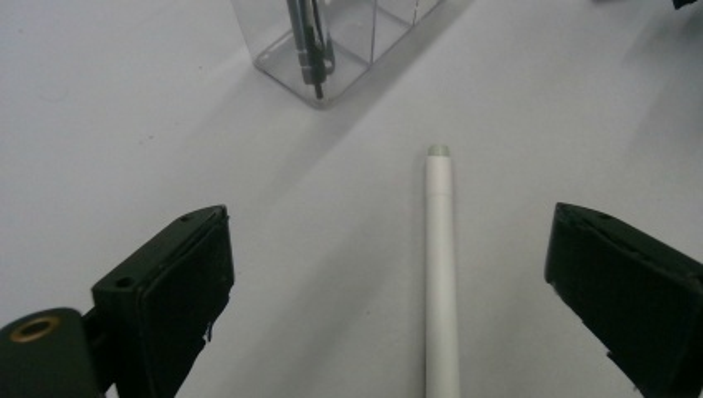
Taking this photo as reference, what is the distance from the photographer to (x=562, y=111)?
0.652 feet

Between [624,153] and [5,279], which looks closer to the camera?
[5,279]

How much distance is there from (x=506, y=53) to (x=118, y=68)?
0.233m

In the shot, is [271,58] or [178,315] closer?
[178,315]

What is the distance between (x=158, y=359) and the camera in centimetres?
6.3

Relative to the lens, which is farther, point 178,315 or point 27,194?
point 27,194

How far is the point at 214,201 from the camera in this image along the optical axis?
177mm

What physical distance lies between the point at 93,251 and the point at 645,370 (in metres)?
0.203

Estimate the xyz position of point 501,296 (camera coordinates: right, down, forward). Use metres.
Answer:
(0.066, 0.043, 0.158)

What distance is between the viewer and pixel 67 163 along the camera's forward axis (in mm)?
186

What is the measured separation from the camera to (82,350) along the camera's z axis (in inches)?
2.07

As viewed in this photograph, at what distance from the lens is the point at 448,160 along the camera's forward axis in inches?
6.87

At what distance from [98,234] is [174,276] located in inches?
5.32

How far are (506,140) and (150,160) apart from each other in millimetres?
188

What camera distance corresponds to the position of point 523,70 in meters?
0.211

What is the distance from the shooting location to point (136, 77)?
0.210 m

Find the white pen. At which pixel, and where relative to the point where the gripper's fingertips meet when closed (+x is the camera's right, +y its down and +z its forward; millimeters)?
[441, 274], offset (28, 24, 37)

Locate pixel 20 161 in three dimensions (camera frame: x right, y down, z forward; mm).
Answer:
(-173, -20, 187)
